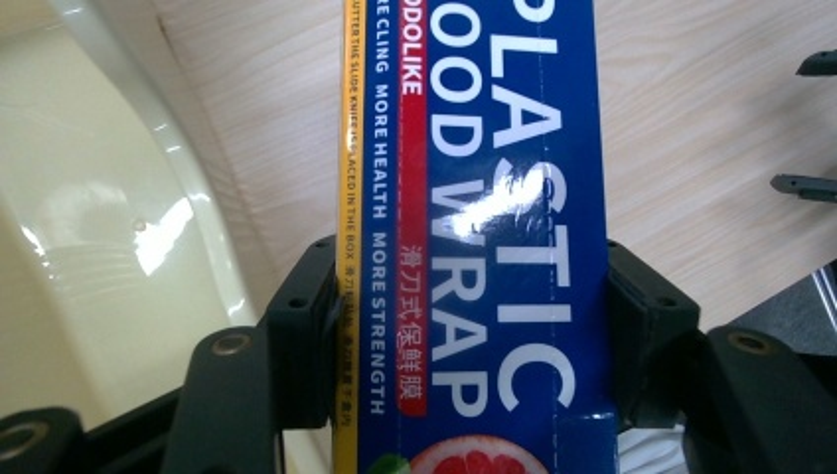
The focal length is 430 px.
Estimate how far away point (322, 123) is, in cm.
31.3
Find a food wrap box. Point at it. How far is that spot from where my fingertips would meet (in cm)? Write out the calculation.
Where the fingertips would meet: pixel (455, 265), depth ≈ 11.4 cm
Food wrap box: pixel (474, 362), depth ≈ 8.2 cm
Ahead = object depth − fingertip depth = 8.2 − 11.4 = -3.2 cm
Right of the fingertips ≈ 0.1 cm
Down from the fingertips ≈ 1.6 cm
Distance = √(ahead² + right² + down²) = √((-3.2)² + 0.1² + 1.6²) = 3.6 cm
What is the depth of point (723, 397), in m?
0.059
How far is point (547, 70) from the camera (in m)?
0.093
